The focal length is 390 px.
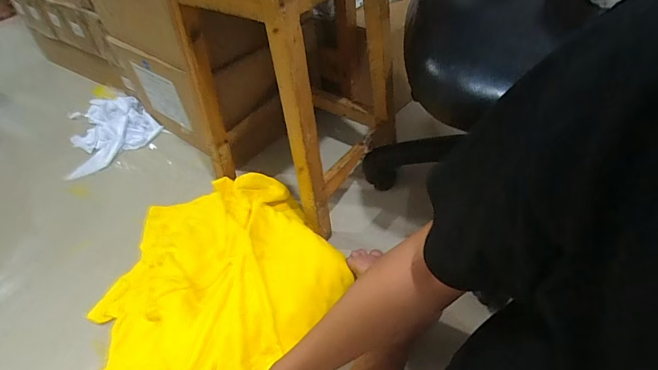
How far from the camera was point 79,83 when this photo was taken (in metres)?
1.76

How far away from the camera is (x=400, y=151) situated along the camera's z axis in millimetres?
794

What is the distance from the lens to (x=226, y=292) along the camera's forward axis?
624 millimetres

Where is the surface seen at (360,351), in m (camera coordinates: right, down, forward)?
(0.036, 0.195, 0.457)

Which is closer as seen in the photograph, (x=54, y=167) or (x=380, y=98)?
(x=380, y=98)

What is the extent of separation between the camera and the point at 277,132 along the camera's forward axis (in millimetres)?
963

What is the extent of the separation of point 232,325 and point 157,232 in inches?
12.25

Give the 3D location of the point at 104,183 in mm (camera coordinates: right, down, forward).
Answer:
(-589, -4, 1024)

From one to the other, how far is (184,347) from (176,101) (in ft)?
1.92

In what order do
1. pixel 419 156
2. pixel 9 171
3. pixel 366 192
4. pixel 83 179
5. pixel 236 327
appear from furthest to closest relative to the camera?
pixel 9 171 > pixel 83 179 > pixel 366 192 > pixel 419 156 > pixel 236 327

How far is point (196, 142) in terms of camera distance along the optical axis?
984 millimetres

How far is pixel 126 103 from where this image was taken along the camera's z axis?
114.6cm

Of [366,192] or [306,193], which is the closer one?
[306,193]

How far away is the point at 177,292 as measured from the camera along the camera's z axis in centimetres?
61.8

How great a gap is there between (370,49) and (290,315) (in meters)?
0.50

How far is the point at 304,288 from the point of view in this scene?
2.122 ft

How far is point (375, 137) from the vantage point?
0.80 m

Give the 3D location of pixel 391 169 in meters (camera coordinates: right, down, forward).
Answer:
(0.131, -0.032, 0.826)

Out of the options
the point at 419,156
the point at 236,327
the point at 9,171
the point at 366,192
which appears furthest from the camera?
the point at 9,171

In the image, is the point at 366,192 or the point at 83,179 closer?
the point at 366,192

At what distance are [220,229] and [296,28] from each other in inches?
15.26

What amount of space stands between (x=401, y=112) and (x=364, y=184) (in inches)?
10.76

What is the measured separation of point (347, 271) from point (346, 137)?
48.2cm
